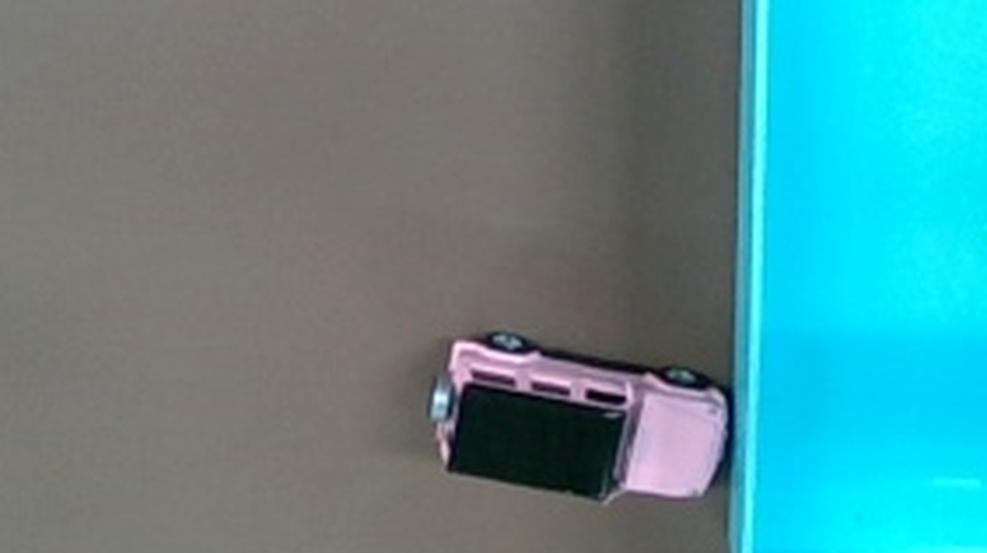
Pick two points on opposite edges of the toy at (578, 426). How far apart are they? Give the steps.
True span ≈ 5.4 cm
Endpoints: (565, 496), (590, 362)
Apparent span = √((590 - 565)² + (496 - 362)²) = 136 px
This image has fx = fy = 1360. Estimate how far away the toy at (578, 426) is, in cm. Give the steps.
Depth = focal length · true span / apparent span = 1360 · 5.4 / 136 = 54.0 cm
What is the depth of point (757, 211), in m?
0.488
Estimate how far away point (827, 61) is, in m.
0.544
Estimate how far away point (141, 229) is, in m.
0.572
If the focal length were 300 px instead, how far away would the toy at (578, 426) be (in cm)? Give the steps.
Depth = focal length · true span / apparent span = 300 · 5.4 / 136 = 11.9 cm
